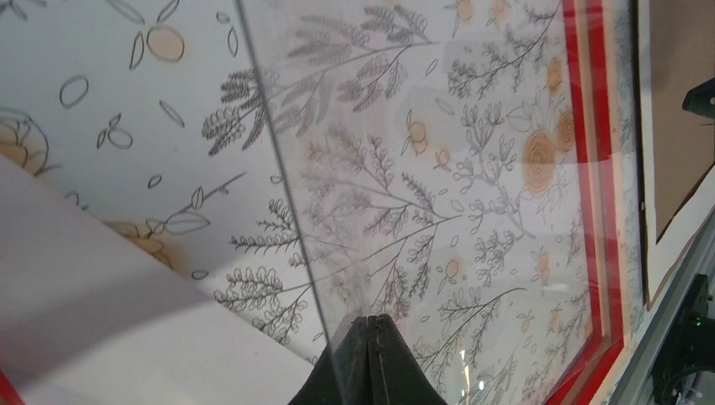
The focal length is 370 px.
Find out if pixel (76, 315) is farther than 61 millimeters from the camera Yes.
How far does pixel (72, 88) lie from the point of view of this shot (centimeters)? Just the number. 8.7
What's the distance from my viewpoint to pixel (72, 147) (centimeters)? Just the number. 8.8
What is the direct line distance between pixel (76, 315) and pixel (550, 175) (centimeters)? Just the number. 24.4
